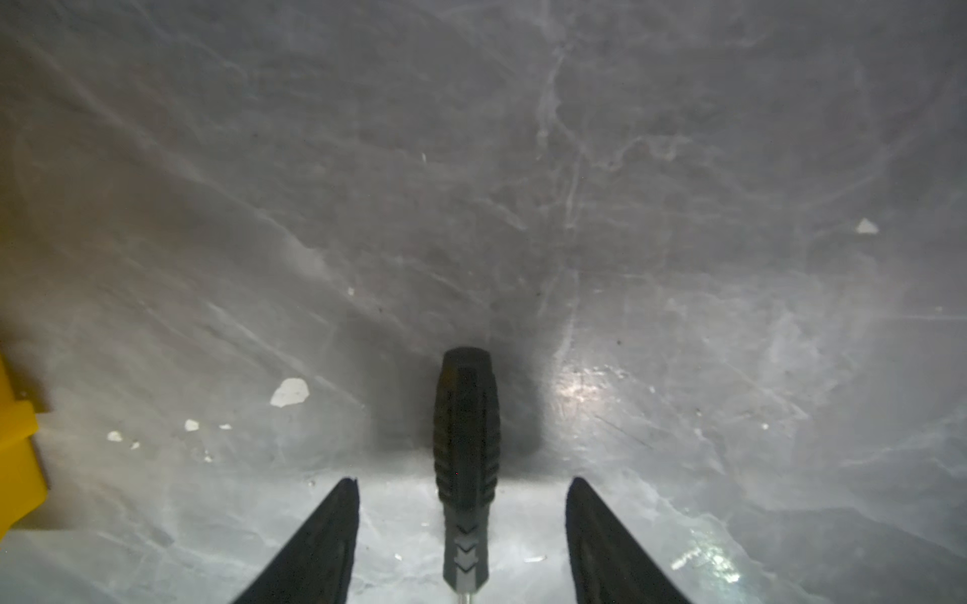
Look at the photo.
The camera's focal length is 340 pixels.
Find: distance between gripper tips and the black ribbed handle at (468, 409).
About 2.5 cm from the black ribbed handle at (468, 409).
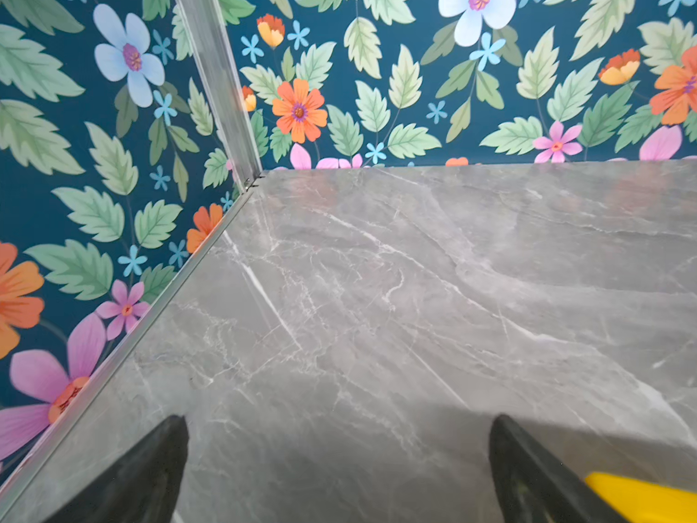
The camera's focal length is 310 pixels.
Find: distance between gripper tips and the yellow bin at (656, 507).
About 9.5 cm from the yellow bin.
